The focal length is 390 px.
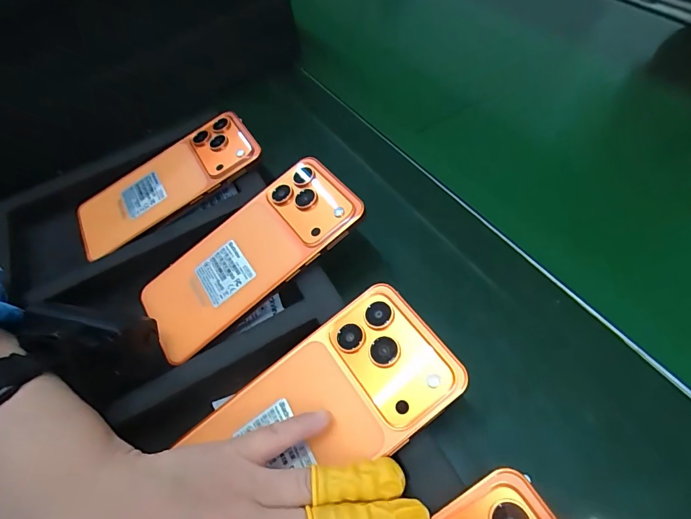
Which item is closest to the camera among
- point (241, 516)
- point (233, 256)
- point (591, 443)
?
point (241, 516)

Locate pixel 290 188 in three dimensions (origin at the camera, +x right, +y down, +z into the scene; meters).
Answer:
(-0.040, -0.052, 0.284)

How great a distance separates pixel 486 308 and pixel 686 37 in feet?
1.807

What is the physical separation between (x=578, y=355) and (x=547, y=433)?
0.051 metres

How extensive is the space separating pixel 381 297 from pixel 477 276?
9.1 cm

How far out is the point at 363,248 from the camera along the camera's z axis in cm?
31.8

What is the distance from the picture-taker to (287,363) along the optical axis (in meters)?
0.223

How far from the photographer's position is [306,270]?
256 mm

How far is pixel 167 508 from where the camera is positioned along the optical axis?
0.512ft

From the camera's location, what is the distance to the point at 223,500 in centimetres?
15.9

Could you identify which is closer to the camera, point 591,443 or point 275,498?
point 275,498

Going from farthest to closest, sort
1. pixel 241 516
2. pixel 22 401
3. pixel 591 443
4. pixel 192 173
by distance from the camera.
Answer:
pixel 192 173, pixel 591 443, pixel 22 401, pixel 241 516

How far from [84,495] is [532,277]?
0.278 metres

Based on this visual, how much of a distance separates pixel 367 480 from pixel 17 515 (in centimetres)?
13.7

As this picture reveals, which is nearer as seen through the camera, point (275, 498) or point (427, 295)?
point (275, 498)

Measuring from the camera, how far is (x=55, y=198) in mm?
345

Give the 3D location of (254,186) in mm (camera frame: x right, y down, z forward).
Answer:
(-75, -60, 319)

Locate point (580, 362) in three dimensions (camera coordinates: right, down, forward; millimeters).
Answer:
(143, 63, 236)

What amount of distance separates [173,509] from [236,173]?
0.237 meters

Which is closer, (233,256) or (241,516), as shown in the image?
(241,516)

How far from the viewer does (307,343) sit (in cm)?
22.5

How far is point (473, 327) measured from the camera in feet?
0.840

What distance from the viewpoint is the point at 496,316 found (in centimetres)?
25.7
